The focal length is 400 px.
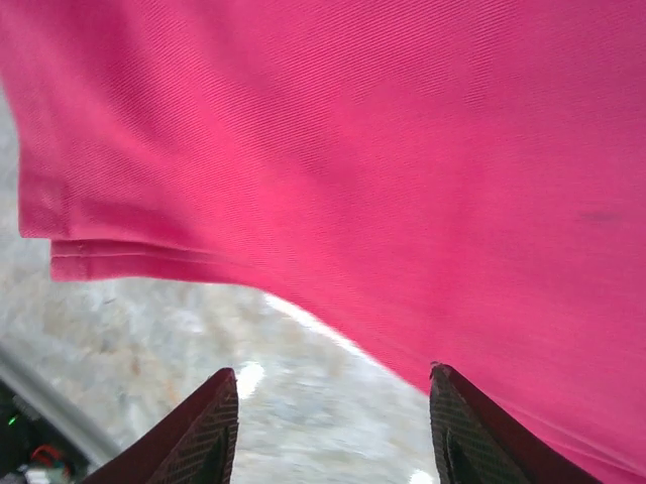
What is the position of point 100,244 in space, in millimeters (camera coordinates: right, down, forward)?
(-141, 1, 245)

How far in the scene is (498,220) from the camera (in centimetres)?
15.8

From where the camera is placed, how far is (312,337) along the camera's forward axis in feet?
0.813

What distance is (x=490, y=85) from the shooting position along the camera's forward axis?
0.492ft

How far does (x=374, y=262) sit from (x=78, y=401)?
1.216ft

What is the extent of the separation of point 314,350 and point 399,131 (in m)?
0.146

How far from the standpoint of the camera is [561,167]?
144mm

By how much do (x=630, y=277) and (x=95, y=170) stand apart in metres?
0.266

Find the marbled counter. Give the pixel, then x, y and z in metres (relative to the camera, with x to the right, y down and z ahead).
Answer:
[303, 384], at (-0.016, 0.093, 0.260)

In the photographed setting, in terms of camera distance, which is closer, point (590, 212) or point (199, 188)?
point (590, 212)

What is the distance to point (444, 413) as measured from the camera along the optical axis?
8.3 centimetres

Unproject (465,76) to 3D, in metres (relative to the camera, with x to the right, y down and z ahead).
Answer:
(0.055, -0.066, 0.156)

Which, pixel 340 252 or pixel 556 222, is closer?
pixel 556 222

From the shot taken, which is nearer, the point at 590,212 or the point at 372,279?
the point at 590,212

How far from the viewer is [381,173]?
6.94 inches

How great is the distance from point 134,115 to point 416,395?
219 mm

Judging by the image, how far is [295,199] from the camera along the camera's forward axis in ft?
0.655

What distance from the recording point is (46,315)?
1.255 ft
